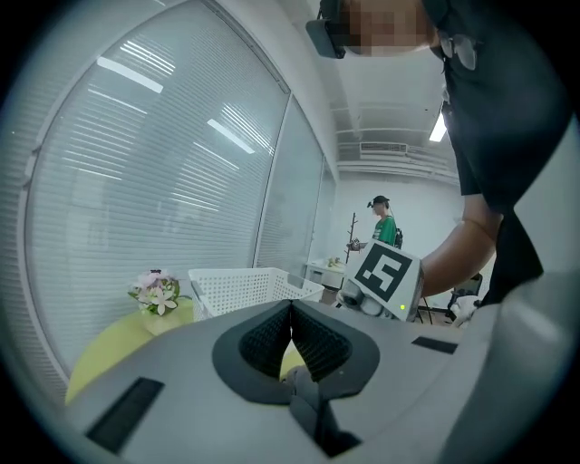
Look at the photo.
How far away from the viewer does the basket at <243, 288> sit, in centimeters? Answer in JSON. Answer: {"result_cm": 49.0}
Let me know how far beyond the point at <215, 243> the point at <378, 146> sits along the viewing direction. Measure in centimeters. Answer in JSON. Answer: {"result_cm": 138.5}
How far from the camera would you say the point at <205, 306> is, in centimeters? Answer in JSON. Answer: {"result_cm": 20.6}
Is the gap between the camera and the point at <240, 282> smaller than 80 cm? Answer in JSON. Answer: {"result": true}
